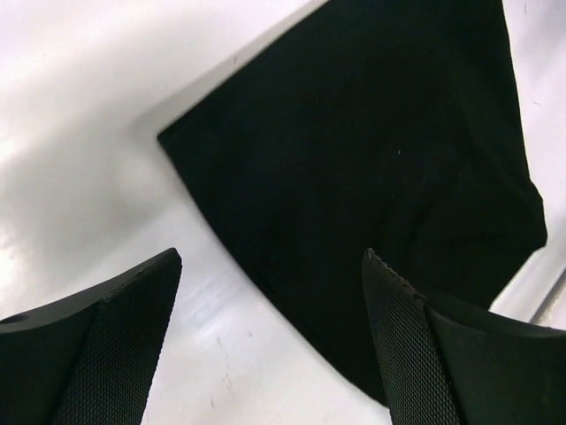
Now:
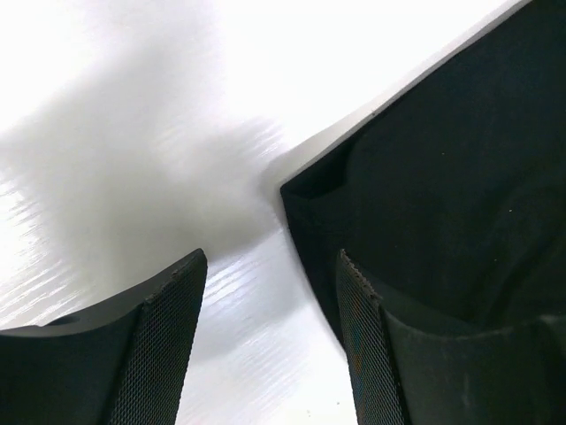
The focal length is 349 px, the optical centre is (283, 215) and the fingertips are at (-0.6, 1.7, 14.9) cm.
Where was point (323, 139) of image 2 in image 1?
[195, 89]
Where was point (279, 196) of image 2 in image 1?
[156, 143]
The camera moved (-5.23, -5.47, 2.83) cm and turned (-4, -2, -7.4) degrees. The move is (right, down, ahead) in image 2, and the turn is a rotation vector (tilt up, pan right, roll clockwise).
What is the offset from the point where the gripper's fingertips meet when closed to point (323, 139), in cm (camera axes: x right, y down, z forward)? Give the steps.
Match in image 1: (195, 89)
Lens distortion: small
Without the rotation = (195, 89) rotated by (4, 2, 7.4) degrees = (224, 52)
Parallax in x = 224 - 323 = -99 px
Pixels from centre = 224 - 283 = -59 px
Depth = (focal length * move right - pixels from centre * move ahead) / parallax = (349 * (-5.23) - (-59) * 2.83) / (-99) = (-1825.27 - (-166.97)) / (-99) = -1658.3 / (-99) = 16.8 cm
Right of the camera = (x - centre x) * depth / focal length = (323 - 283) * 16.8 / 349 = 1.9 cm
Down from the camera = (y - centre y) * depth / focal length = (139 - 215) * 16.8 / 349 = -3.7 cm
From the fingertips = (right, down, depth) - fingertips = (1.9, -3.7, 16.8) - (-0.6, 1.7, 14.9) = (2.5, -5.4, 1.9) cm
Would the fingertips close on that exact spot? no
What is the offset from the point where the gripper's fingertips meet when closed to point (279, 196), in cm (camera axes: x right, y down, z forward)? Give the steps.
Match in image 1: (156, 143)
Lens distortion: small
Without the rotation = (156, 143) rotated by (4, 2, 7.4) degrees = (179, 103)
Parallax in x = 179 - 279 = -100 px
Pixels from centre = 179 - 283 = -104 px
Depth = (focal length * move right - pixels from centre * move ahead) / parallax = (349 * (-5.23) - (-104) * 2.83) / (-100) = (-1825.27 - (-294.32)) / (-100) = -1530.95 / (-100) = 15.3 cm
Right of the camera = (x - centre x) * depth / focal length = (279 - 283) * 15.3 / 349 = -0.2 cm
Down from the camera = (y - centre y) * depth / focal length = (196 - 215) * 15.3 / 349 = -0.8 cm
From the fingertips = (right, down, depth) - fingertips = (-0.2, -0.8, 15.3) - (-0.6, 1.7, 14.9) = (0.4, -2.5, 0.4) cm
Would the fingertips close on that exact spot? no
